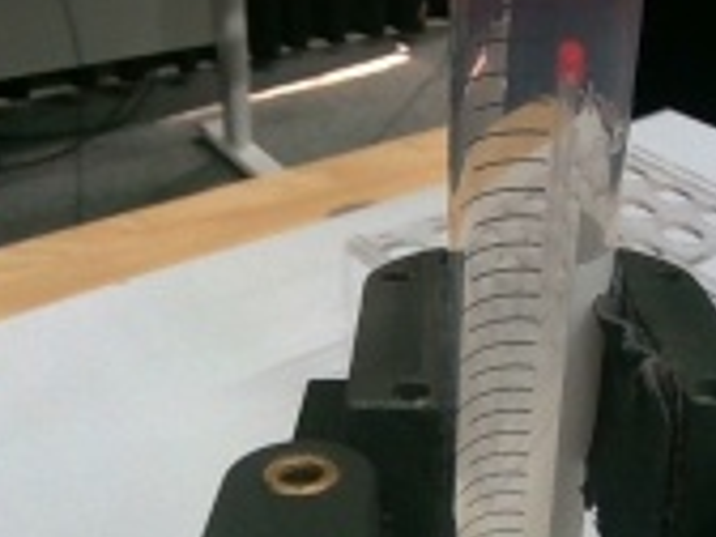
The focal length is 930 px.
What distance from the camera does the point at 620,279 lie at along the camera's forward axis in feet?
0.276

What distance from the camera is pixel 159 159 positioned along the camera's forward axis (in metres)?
1.981

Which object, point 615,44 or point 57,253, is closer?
point 615,44

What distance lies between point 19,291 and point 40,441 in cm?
14.1

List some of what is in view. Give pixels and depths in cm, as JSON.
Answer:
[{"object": "tube", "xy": [543, 210], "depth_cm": 7.2}]

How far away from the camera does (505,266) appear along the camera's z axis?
7.5cm

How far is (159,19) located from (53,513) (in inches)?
63.54

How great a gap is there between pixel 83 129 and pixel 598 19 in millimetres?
2131

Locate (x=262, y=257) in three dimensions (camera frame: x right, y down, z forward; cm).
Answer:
(-4.6, -0.5, 46.6)

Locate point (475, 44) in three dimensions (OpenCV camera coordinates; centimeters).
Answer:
(0.9, -1.7, 7.0)

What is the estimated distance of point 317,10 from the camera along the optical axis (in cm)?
249.3

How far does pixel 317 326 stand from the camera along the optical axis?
0.417 metres

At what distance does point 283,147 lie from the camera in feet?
6.729

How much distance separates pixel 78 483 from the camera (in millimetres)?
333

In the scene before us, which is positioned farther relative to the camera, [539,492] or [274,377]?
[274,377]

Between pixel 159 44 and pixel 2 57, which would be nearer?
pixel 2 57

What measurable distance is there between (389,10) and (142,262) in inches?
88.66

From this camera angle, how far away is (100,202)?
5.971ft
